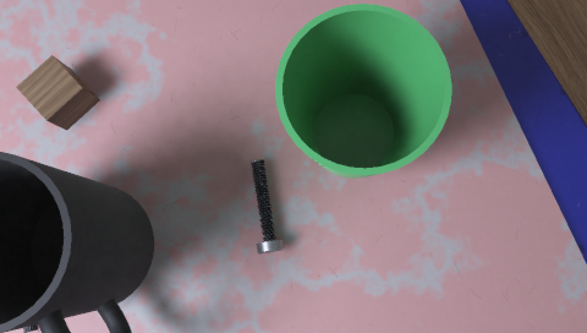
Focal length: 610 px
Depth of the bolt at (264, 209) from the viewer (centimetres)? ~33.9 cm
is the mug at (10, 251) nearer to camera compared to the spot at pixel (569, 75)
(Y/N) Y
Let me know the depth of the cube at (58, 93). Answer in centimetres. ~33.9 cm
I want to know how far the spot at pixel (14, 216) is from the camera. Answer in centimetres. ~32.4 cm
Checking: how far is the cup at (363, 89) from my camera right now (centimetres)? ~34.4 cm
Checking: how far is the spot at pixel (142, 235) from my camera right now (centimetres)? ~32.9 cm
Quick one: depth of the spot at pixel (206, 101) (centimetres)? ~36.1 cm
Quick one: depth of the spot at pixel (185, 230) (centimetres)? ~35.0 cm
